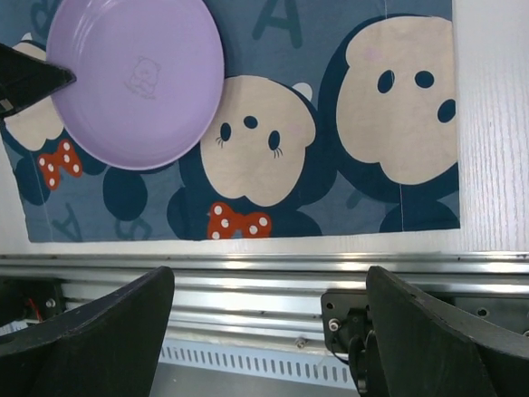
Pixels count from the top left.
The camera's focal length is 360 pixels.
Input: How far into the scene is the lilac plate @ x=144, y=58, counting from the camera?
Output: 385 mm
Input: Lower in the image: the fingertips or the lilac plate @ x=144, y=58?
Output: The fingertips
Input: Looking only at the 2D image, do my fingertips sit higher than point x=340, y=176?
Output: No
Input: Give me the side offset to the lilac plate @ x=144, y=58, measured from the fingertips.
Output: Left: 141 mm
